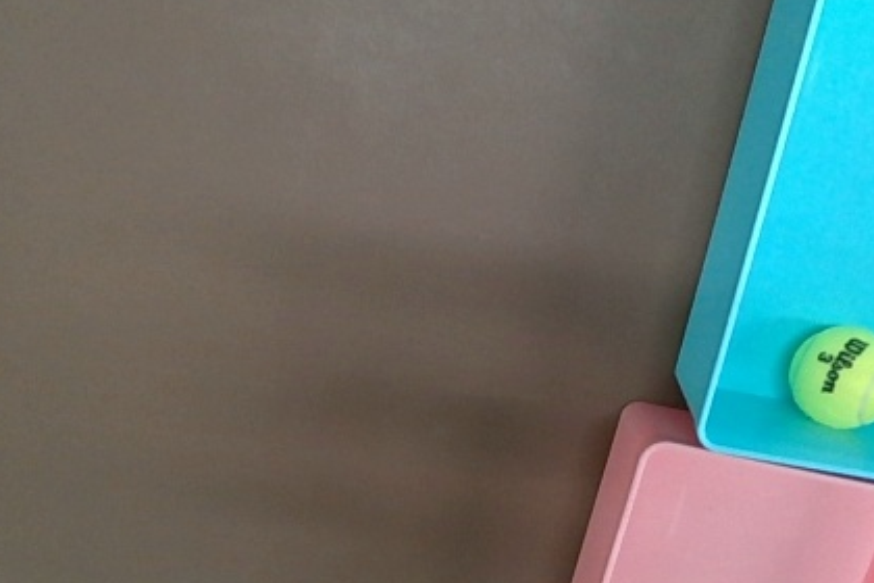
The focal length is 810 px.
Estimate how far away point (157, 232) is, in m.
0.56
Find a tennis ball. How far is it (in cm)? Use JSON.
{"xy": [847, 375], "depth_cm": 51.6}
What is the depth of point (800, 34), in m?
0.44
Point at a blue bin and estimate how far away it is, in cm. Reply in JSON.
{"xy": [748, 215], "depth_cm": 47.3}
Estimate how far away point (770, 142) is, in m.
0.46
